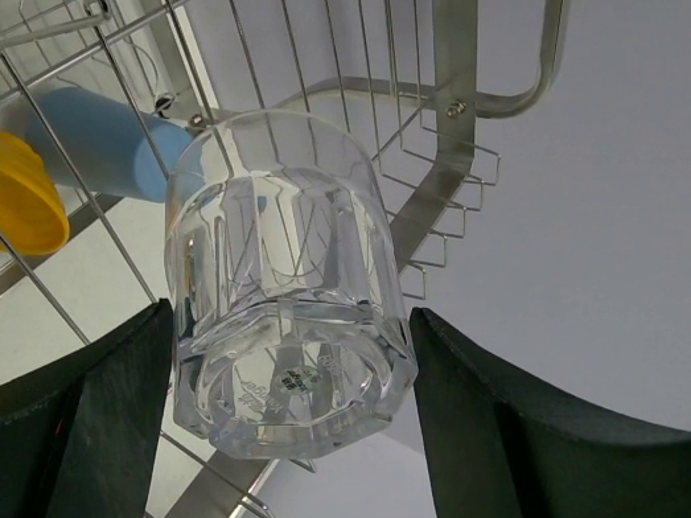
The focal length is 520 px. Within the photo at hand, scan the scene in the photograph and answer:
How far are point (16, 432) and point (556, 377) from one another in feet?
2.277

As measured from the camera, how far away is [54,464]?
0.075 meters

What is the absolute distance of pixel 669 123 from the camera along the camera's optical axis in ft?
1.269

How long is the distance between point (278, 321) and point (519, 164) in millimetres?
408

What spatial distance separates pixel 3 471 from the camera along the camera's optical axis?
0.205 feet

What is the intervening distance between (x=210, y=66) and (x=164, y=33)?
0.385 feet

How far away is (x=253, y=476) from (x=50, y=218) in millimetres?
254

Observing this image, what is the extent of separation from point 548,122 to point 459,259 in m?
0.215

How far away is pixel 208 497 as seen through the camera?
24.4 cm

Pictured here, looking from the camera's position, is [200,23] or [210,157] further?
[200,23]

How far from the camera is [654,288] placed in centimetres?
49.7

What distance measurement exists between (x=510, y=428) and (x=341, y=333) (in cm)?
6.1

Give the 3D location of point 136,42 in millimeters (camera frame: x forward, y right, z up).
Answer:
(493, -206, 213)

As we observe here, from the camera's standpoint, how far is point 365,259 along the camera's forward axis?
0.145 meters

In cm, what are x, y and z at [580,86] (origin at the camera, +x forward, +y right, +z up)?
(40.3, 17.9, 13.2)

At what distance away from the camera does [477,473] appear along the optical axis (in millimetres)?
85

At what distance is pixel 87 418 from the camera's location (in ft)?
0.279

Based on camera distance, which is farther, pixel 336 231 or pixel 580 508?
pixel 336 231

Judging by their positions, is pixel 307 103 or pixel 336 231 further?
pixel 307 103

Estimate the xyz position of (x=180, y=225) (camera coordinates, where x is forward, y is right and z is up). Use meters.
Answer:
(0.151, -0.049, 0.010)

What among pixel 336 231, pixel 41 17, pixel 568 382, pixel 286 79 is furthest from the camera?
pixel 568 382

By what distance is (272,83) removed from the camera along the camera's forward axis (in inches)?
22.61

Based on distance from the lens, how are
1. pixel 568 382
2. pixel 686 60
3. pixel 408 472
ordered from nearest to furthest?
pixel 686 60 < pixel 568 382 < pixel 408 472
